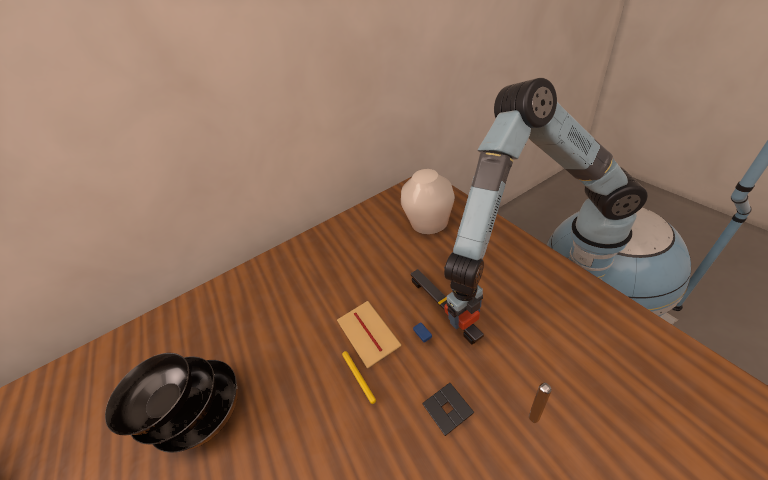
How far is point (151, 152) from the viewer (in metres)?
1.236

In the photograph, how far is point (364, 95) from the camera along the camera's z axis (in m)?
1.556

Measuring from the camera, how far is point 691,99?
2097mm

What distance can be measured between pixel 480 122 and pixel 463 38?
1.645 feet

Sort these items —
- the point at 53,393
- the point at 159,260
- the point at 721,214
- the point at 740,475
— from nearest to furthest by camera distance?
the point at 740,475 → the point at 53,393 → the point at 159,260 → the point at 721,214

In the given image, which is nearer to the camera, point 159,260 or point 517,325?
point 517,325

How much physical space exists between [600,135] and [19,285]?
3.496 meters

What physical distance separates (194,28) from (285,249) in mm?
855

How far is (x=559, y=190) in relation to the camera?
2.663 meters

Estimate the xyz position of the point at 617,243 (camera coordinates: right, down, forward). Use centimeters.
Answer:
(79.6, 1.2, 116.6)

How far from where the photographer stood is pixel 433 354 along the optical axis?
41.54 inches

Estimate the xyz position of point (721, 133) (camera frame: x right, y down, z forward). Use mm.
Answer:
(2024, -639, 2053)

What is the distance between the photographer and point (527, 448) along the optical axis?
0.842 meters

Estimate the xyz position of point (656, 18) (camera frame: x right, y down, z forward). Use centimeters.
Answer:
(163.5, -132.9, 205.4)

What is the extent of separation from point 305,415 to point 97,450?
636mm

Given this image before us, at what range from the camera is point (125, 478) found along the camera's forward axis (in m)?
0.947

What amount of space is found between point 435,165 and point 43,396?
1.971 metres

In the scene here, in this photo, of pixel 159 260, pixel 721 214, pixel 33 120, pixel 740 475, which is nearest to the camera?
pixel 740 475

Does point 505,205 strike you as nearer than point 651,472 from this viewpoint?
No

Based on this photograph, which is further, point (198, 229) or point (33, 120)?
point (198, 229)

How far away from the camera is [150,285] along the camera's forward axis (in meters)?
1.497

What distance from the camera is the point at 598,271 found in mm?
1277

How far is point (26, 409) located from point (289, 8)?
1651 mm
